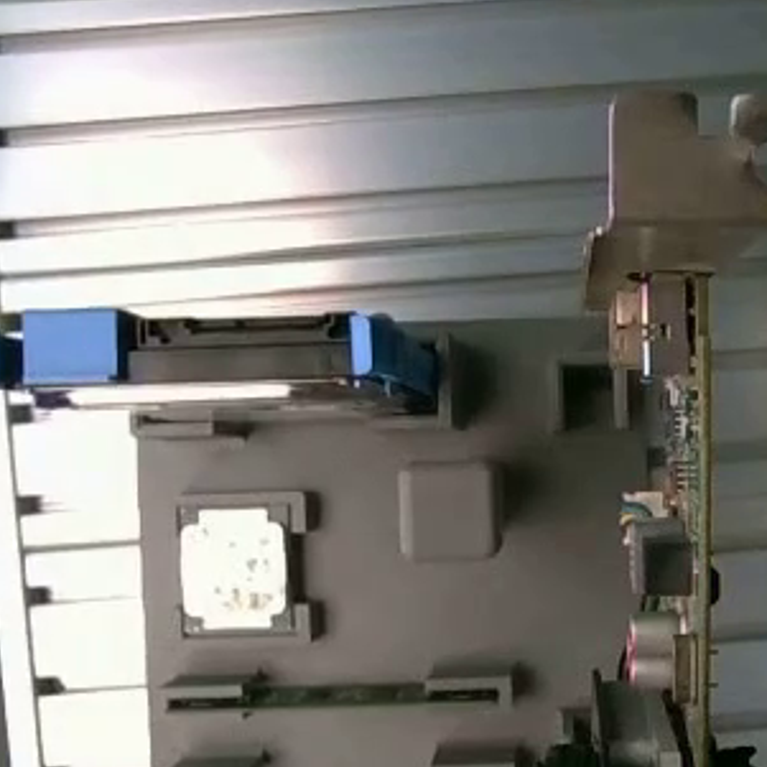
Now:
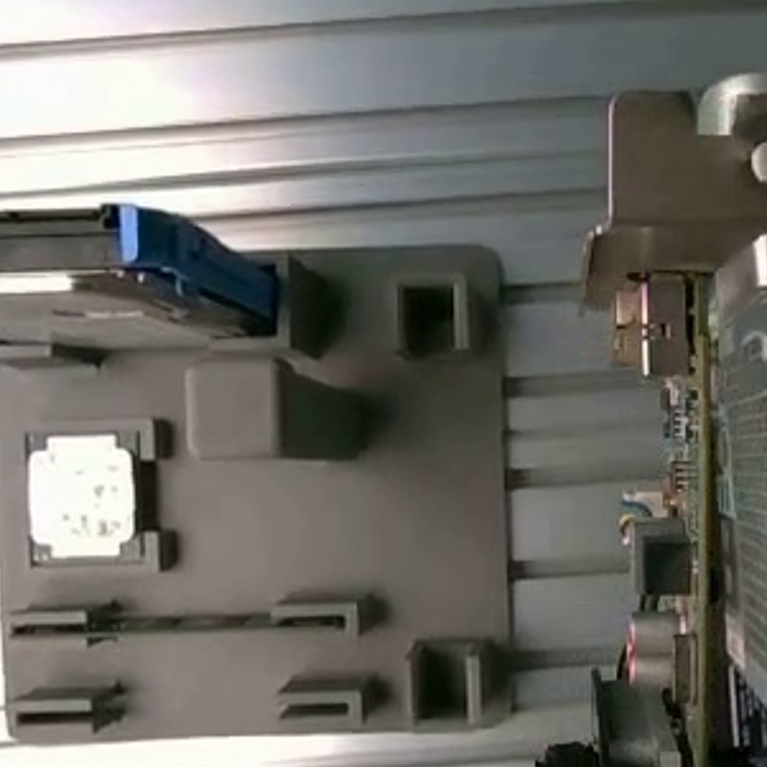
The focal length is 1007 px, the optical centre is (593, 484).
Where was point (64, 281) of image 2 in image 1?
[284, 388]
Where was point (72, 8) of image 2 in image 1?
[218, 81]
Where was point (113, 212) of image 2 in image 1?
[340, 322]
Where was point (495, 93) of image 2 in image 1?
hidden
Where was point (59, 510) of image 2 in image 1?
[211, 583]
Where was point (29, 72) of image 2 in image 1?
[174, 144]
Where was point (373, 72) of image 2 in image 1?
[518, 145]
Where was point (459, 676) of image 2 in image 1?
hidden
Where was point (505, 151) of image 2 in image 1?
hidden
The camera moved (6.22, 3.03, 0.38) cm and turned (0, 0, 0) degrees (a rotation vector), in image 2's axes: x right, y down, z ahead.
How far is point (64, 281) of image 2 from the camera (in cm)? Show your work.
Match in image 1: (284, 388)
Lens distortion: small
With the camera's turn undone = (284, 388) rotated by (0, 0, 0) degrees = (284, 388)
Parallax in x = 284 − 64 = 220 px
Pixels from centre = 284 − 593 = -309 px
Depth = (focal length × move right − pixels from centre × move ahead) ÷ parallax = (1007 × 6.22 − (-309) × 0.38) ÷ 220 = (6263.54 − (-117.42)) ÷ 220 = 6380.96 ÷ 220 = 29.0 cm
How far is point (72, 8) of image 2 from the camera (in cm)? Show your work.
Match in image 1: (218, 81)
Lens distortion: small
With the camera's turn undone = (218, 81) rotated by (0, 0, 0) degrees = (218, 81)
Parallax in x = 218 − 72 = 146 px
Pixels from centre = 218 − 593 = -375 px
Depth = (focal length × move right − pixels from centre × move ahead) ÷ parallax = (1007 × 6.22 − (-375) × 0.38) ÷ 146 = (6263.54 − (-142.5)) ÷ 146 = 6406.04 ÷ 146 = 43.9 cm
